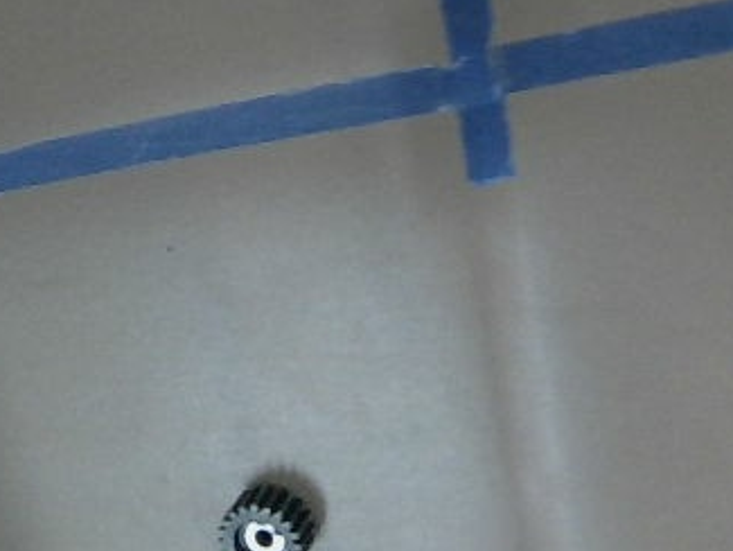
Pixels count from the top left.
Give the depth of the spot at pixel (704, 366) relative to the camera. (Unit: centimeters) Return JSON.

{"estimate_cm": 22.7}

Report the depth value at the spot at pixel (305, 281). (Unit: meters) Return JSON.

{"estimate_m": 0.241}

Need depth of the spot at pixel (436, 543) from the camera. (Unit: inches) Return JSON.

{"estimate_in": 9.9}

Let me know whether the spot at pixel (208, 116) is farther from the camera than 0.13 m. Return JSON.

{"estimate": true}

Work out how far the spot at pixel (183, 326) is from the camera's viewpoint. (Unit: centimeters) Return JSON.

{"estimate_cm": 25.0}

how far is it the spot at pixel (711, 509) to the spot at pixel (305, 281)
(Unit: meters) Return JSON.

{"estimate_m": 0.100}

